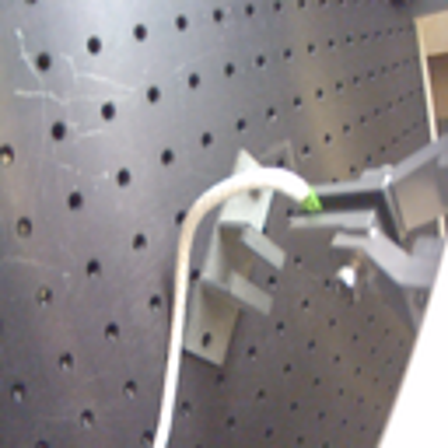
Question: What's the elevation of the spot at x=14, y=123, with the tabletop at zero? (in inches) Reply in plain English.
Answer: It's 0.0 inches up.

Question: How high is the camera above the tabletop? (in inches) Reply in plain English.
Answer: It's 6.6 inches up.

